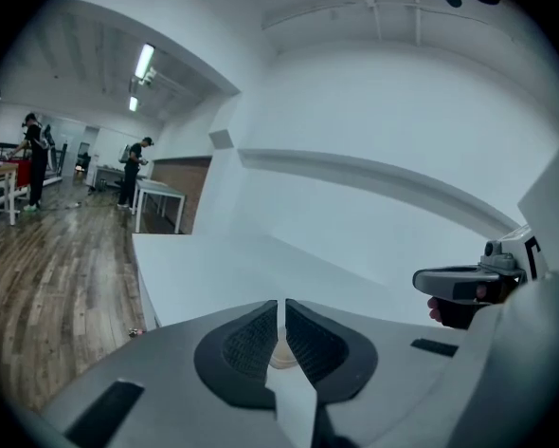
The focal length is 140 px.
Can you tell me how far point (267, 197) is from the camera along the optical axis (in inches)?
51.09

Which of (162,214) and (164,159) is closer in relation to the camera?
(162,214)

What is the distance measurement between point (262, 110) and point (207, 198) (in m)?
1.106

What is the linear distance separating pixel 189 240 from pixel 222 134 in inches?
48.76

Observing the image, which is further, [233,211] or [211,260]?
[233,211]

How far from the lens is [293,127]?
3.438ft

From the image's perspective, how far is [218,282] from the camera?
1.306 ft

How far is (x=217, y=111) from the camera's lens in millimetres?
1824

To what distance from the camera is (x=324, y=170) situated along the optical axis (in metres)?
1.045

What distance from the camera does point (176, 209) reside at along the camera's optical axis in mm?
2377

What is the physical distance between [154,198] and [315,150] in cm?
439.3

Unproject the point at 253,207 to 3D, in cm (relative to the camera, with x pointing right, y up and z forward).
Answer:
(-25.3, 16.3, 137.8)

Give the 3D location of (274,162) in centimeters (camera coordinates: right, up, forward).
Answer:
(-4.9, 57.7, 129.3)

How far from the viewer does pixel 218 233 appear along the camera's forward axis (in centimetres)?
150.8

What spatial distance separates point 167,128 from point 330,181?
17.290 ft

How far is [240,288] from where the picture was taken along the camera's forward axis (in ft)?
1.345

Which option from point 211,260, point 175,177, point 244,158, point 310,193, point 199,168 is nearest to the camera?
point 211,260

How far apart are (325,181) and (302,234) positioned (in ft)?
1.450

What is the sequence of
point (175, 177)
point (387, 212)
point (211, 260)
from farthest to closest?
point (175, 177) > point (387, 212) > point (211, 260)

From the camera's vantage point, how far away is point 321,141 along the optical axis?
0.920 meters

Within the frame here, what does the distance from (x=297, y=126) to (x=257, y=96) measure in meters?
0.818

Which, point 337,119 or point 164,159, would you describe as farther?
point 164,159

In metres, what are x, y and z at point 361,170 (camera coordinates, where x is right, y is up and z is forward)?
(0.580, 0.383, 0.906)
